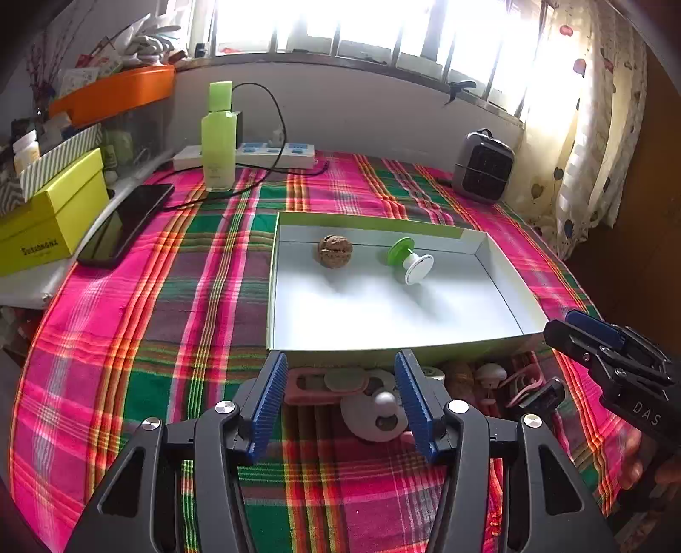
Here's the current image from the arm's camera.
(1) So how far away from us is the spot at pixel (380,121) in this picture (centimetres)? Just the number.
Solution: 52.7
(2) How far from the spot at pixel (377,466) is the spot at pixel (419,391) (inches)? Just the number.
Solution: 3.1
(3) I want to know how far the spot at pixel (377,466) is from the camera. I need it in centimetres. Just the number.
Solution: 12.8
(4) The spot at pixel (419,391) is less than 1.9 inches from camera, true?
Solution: no
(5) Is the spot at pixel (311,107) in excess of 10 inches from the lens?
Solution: yes
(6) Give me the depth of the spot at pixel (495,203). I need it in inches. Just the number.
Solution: 17.4
